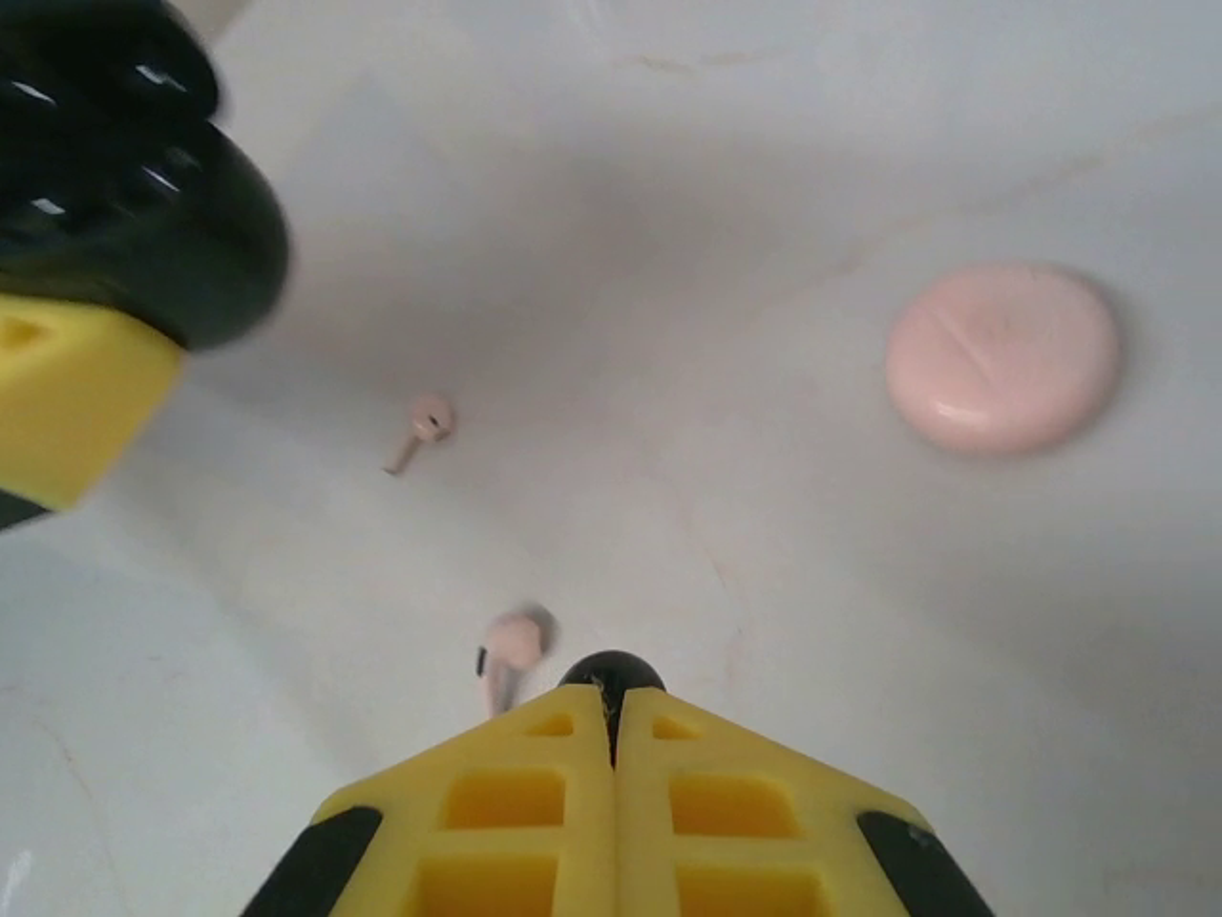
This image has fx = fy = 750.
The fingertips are 94 mm off the table.
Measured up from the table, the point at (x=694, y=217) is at 0 mm.
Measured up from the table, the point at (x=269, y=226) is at 132 mm.
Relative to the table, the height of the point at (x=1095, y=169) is 0 mm.
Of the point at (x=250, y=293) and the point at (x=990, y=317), the point at (x=250, y=293) is higher.
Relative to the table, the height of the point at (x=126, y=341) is 135 mm.
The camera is 183 mm above the table.
